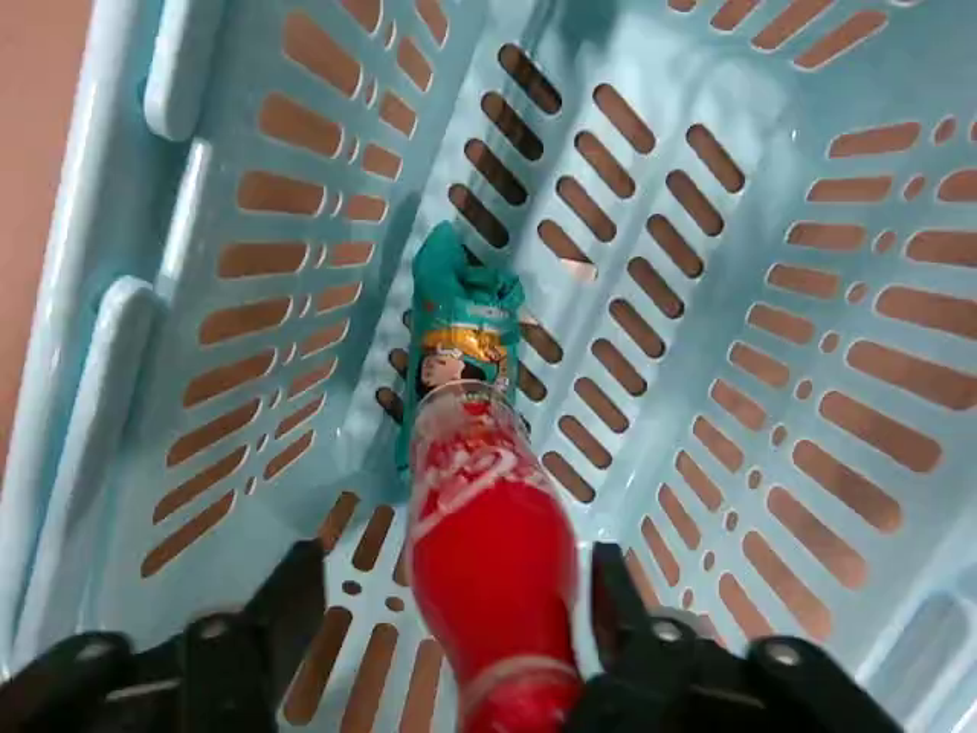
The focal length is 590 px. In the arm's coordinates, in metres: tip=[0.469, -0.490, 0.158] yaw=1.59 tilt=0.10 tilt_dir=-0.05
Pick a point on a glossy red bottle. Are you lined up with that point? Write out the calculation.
Glossy red bottle: pixel (489, 581)
Going straight down, the gripper lands at: (459, 567)
Error right in the image ≈ 0.008 m
Error up in the image ≈ 0.012 m, after correcting for the viewing angle (in raw pixels, the point is below the landing spot)
Image right, in the arm's axes = (cos(yaw), sin(yaw)) = (cos(1.59), sin(1.59)) = (-0.019, 1.000)
Image up, in the arm's axes = (-sin(yaw), cos(yaw)) = (-1.000, -0.019)
Move = error right · image right + error up · image up = 0.008 · (-0.019, 1.000) + 0.012 · (-1.000, -0.019) = (-0.012, 0.008) m
Goal = tip + move = (0.469, -0.490) + (-0.012, 0.008) = (0.457, -0.482) m
Length of the move = √((-0.012)² + 0.008²) = 0.014 m
Lined up (within 0.02 m)? 0.014 < 0.02, so yes
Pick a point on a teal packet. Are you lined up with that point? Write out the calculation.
Teal packet: pixel (460, 307)
Going straight down, the gripper lands at: (459, 567)
Error right in the image ≈ -0.007 m
Error up in the image ≈ 0.056 m
Image right, in the arm's axes = (cos(yaw), sin(yaw)) = (cos(1.59), sin(1.59)) = (-0.019, 1.000)
Image up, in the arm's axes = (-sin(yaw), cos(yaw)) = (-1.000, -0.019)
Move = error right · image right + error up · image up = -0.007 · (-0.019, 1.000) + 0.056 · (-1.000, -0.019) = (-0.056, -0.008) m
Goal = tip + move = (0.469, -0.490) + (-0.056, -0.008) = (0.413, -0.498) m
Length of the move = √((-0.056)² + (-0.008)²) = 0.057 m
Lined up (within 0.02 m)? 0.057 ≥ 0.02, so no
